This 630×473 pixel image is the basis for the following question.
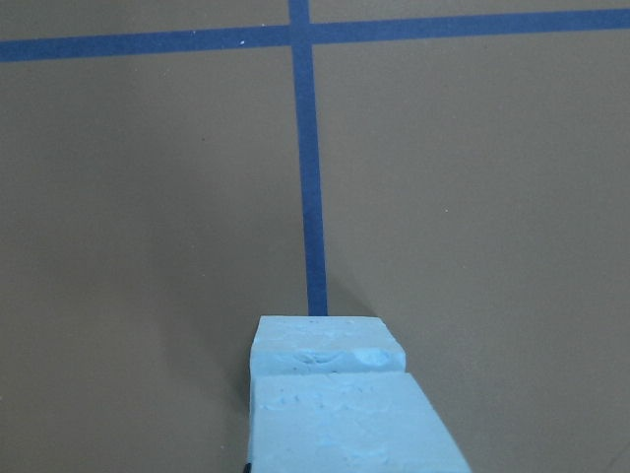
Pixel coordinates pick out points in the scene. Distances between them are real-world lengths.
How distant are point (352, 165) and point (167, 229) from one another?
9.7 centimetres

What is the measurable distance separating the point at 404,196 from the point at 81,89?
0.165 meters

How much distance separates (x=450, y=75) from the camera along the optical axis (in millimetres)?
226

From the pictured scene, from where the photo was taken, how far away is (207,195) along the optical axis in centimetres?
22.5

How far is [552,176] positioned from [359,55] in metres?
0.115

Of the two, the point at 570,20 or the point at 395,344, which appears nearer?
the point at 395,344

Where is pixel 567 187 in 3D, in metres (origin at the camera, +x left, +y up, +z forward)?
(-0.129, 0.026, 0.233)

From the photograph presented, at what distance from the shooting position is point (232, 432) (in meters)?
0.235

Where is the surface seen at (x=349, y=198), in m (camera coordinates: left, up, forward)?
(-0.017, 0.020, 0.229)

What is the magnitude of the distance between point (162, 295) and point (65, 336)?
53 mm

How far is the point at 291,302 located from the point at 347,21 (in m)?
0.141

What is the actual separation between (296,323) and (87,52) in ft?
0.534

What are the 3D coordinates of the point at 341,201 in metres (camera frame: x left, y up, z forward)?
(-0.013, 0.018, 0.229)

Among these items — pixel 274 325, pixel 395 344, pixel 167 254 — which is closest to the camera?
pixel 395 344

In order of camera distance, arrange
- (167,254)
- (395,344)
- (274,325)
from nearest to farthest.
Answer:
1. (395,344)
2. (274,325)
3. (167,254)

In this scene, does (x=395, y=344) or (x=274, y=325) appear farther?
(x=274, y=325)

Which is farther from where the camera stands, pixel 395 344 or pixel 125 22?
pixel 125 22

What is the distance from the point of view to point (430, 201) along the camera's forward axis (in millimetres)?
231

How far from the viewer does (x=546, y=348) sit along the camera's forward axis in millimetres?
239

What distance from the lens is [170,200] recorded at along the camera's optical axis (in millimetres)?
225

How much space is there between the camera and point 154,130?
8.74 inches

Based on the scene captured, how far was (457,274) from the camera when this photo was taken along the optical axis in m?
0.234

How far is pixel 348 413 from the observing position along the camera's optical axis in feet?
0.457
